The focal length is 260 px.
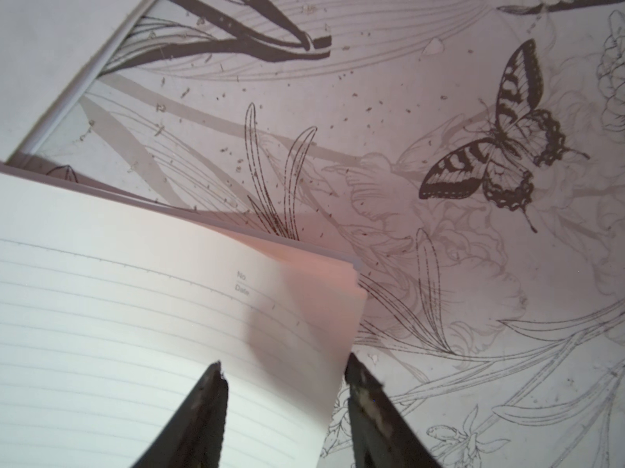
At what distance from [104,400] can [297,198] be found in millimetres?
126

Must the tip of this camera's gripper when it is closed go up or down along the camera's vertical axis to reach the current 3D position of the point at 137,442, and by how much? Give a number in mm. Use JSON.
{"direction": "down", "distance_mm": 43}

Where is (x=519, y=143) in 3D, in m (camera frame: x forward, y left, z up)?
(0.146, -0.104, 0.043)

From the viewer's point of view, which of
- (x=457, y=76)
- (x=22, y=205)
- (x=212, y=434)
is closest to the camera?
(x=212, y=434)

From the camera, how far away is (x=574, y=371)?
0.16m

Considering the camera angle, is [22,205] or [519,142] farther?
[519,142]

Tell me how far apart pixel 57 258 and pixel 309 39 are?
148 mm

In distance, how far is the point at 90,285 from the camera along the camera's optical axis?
0.11m

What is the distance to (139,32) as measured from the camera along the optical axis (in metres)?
0.11

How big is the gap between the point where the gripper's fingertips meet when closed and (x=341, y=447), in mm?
73

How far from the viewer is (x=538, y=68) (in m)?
0.14

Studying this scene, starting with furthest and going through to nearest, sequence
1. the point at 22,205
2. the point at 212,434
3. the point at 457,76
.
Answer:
the point at 457,76
the point at 22,205
the point at 212,434

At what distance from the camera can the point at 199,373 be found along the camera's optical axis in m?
0.12

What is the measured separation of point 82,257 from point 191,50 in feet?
0.33

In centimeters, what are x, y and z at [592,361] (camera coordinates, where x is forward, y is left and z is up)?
(16.2, -15.1, -6.5)

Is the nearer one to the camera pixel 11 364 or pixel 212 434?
pixel 212 434

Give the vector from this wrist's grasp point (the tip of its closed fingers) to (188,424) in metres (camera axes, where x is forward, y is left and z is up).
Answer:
(-0.031, 0.022, 0.004)

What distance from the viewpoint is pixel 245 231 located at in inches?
4.83

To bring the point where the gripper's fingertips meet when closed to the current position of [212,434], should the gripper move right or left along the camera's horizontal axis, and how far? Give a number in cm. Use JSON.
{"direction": "left", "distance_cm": 2.1}

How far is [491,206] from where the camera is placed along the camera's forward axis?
0.14 metres

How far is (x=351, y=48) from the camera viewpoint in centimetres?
12.7

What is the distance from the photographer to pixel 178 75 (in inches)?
4.44

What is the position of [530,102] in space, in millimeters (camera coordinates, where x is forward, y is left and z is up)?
(145, -109, 62)

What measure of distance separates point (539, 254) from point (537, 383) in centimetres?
6.5

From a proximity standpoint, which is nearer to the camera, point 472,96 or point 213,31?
point 213,31

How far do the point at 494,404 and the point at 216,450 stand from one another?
146 mm

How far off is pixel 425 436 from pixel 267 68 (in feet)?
0.63
